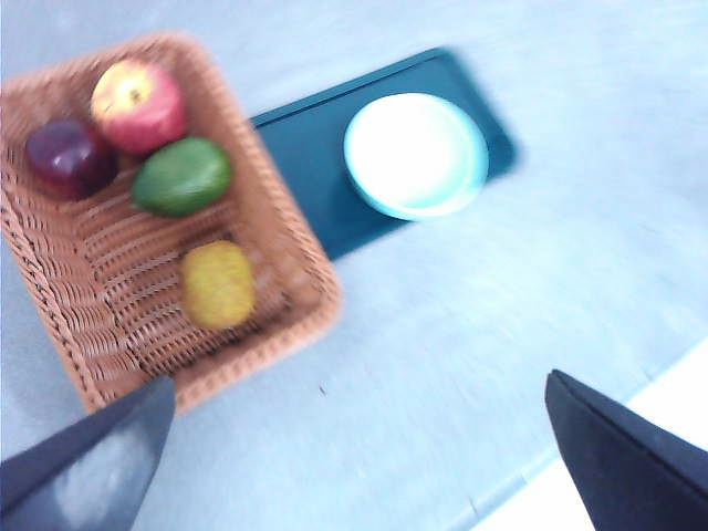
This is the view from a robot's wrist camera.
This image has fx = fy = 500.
Operator: Let me know whether the green fruit located at <181, 175> is farther from the camera than 20 centimetres.
[1] No
[2] Yes
Robot: 2
Operator: Would you say the red apple located at <138, 104> sits under 87 centimetres away from the camera?
[1] Yes
[2] No
Robot: 1
Operator: Roughly how far is the spot at <243, 231> from the red apple located at <138, 104> in the actual scene?
[1] 13 centimetres
[2] 27 centimetres
[3] 19 centimetres
[4] 9 centimetres
Robot: 1
Operator: Distance of the wicker basket located at <100, 322> from the lens?
[1] 39 centimetres
[2] 27 centimetres
[3] 18 centimetres
Robot: 1
Operator: Depth estimate for the golden fruit located at <218, 285>, please.
[1] 149 centimetres
[2] 38 centimetres
[3] 76 centimetres
Robot: 2
Operator: Looking at this photo, is the dark purple fruit located at <69, 154> or the spot at <243, 231> farther from where the picture was taken?
[1] the spot at <243, 231>
[2] the dark purple fruit located at <69, 154>
Robot: 1
